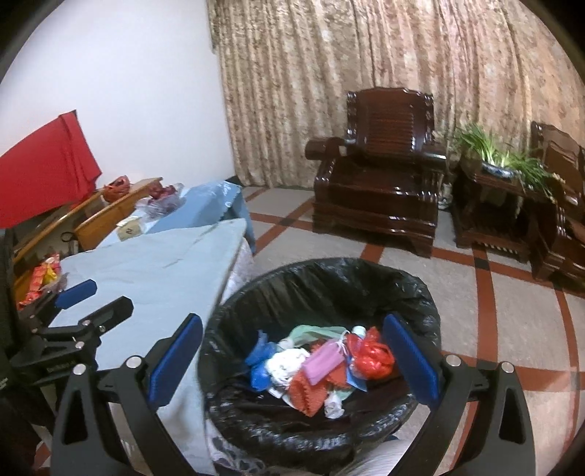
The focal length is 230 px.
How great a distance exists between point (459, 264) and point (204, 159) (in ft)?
8.401

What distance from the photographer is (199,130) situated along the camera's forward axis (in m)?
2.081

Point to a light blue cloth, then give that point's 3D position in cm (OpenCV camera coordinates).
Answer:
[146,267], at (-41.8, 5.2, 54.3)

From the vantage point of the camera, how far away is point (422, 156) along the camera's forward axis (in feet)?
3.022

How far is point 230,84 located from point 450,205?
264.8 centimetres

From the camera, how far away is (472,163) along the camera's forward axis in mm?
1030

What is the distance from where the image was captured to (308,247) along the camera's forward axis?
1411 millimetres

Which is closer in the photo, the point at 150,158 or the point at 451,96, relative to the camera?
the point at 451,96

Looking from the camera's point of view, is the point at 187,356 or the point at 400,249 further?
the point at 400,249

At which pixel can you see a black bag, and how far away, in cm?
(328, 278), 41.2 cm

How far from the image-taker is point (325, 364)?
300 mm

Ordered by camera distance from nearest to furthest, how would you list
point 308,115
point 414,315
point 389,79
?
point 414,315 < point 389,79 < point 308,115

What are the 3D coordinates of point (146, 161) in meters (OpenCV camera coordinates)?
(-1.368, -0.818, 1.649)

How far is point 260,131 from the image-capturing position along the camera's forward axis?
2215 millimetres

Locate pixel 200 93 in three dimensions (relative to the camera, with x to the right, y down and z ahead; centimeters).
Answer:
(-103.9, -174.1, 191.4)

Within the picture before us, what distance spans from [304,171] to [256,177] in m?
0.641

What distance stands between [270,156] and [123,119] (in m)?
1.634

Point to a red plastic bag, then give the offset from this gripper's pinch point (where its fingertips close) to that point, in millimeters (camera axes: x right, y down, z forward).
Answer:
[372,357], offset (114, 119, 154)

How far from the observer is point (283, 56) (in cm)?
161.8

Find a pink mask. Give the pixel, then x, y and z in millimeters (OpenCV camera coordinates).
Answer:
(323, 363), at (45, 167, 300)

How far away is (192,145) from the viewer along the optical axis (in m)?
2.066
